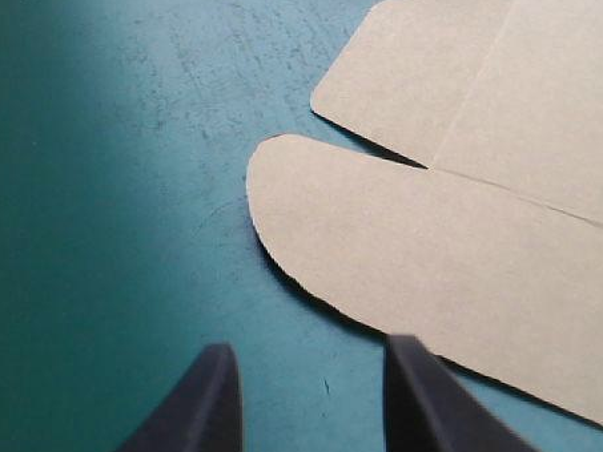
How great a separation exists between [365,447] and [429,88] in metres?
0.236

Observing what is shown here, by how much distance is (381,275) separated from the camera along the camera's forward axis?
321 mm

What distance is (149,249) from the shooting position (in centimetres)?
34.8

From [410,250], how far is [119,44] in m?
0.286

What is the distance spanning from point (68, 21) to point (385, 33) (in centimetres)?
24.8

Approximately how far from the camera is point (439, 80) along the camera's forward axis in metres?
0.419

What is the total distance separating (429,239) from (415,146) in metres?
0.071

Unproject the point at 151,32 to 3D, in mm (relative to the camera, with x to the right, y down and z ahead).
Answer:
(-113, -145, 493)

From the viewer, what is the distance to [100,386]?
297 millimetres

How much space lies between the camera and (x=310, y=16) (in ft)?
1.592

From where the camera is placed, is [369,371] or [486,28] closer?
[369,371]

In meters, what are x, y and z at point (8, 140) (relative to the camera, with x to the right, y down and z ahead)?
(-0.187, -0.055, 0.423)

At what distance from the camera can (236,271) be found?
0.332m

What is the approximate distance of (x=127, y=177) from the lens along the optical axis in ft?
1.275

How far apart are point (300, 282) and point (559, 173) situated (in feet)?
0.502

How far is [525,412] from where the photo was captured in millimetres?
271

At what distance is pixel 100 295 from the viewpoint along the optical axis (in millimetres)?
331

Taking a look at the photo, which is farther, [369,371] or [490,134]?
[490,134]

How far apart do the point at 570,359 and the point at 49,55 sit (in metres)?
0.406

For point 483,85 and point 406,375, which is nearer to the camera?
point 406,375

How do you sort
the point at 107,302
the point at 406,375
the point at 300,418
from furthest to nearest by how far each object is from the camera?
the point at 107,302 → the point at 300,418 → the point at 406,375

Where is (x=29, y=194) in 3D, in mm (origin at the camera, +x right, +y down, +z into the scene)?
(-158, -18, 386)

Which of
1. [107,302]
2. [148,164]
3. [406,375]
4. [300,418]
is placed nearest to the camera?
[406,375]
